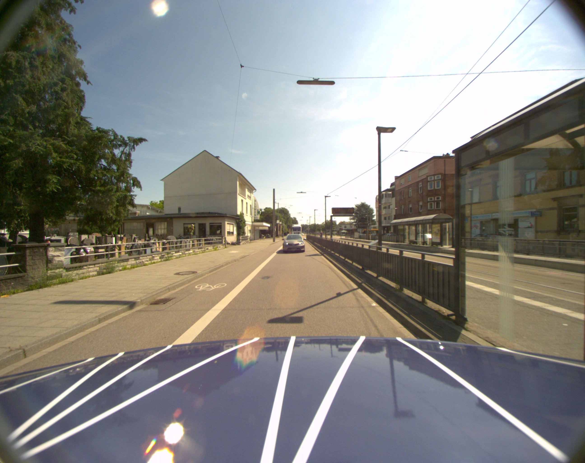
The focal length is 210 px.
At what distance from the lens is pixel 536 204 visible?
2011 centimetres

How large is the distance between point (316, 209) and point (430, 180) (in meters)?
22.3

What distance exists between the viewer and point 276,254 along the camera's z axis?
15665 mm

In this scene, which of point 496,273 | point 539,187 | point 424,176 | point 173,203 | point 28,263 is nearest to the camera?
point 28,263

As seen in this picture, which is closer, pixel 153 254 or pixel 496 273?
pixel 496 273

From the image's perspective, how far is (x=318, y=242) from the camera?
24112 millimetres

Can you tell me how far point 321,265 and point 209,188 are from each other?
26.5 metres

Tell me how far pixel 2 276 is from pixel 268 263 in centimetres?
840

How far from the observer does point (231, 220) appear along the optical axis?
26.6 meters

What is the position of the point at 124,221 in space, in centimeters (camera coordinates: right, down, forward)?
(-2215, -155, 2694)

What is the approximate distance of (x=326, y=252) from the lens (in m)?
14.9

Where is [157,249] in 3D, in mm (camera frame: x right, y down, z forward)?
(-6606, 777, 9947)

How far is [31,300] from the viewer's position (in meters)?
4.89

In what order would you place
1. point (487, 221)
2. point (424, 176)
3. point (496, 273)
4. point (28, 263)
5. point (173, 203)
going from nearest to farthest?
point (28, 263), point (496, 273), point (487, 221), point (173, 203), point (424, 176)

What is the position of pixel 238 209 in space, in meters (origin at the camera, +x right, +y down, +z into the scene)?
(-8.03, -3.56, 29.77)

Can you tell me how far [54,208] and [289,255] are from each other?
12.0m

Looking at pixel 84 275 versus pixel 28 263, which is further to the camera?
pixel 84 275

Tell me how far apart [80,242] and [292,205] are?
2695 centimetres

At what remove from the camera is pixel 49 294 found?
5.32m

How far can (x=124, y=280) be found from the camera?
693cm

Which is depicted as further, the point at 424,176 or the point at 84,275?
the point at 424,176

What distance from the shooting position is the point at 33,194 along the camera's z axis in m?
8.17

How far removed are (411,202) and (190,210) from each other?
1636 inches
